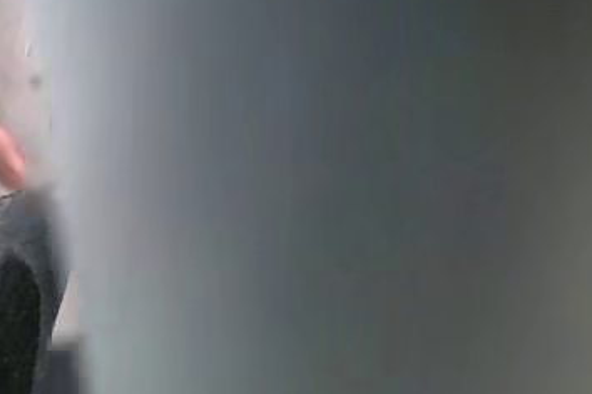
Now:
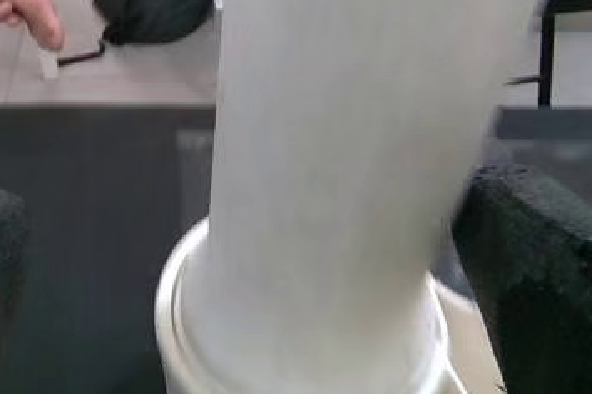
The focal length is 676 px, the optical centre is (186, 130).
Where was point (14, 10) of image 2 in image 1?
out of view
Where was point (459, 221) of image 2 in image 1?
on the gripper
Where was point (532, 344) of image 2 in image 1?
on the gripper
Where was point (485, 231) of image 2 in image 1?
on the gripper
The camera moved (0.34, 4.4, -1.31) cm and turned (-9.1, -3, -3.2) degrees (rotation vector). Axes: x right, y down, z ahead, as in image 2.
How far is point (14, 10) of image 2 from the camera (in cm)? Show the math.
Match in image 1: out of view, so can't triangulate
Estimated depth: about 105.8 cm
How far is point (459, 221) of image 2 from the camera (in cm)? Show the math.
Match in image 1: it moves with the camera, so can't triangulate
Estimated depth: about 9.7 cm
